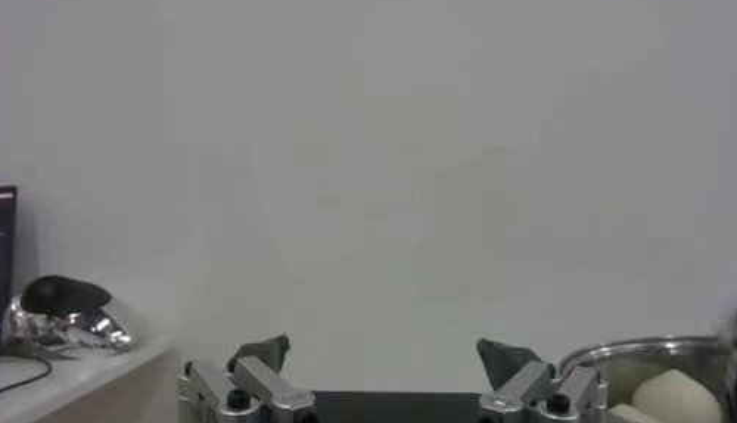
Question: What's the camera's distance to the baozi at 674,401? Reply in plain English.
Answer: I'd say 44.8 cm.

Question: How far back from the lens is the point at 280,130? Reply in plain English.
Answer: Close to 72.7 cm.

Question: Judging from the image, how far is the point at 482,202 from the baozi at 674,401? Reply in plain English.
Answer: Roughly 33.4 cm in a straight line.

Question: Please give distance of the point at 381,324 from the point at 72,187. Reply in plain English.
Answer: I'd say 53.4 cm.

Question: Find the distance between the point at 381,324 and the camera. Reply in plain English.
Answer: Maybe 70.8 cm.

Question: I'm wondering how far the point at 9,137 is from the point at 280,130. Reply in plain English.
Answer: They're about 45.6 cm apart.

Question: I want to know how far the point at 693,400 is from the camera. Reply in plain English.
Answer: Looks like 44.4 cm.

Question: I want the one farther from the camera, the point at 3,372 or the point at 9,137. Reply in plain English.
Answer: The point at 9,137 is deeper.

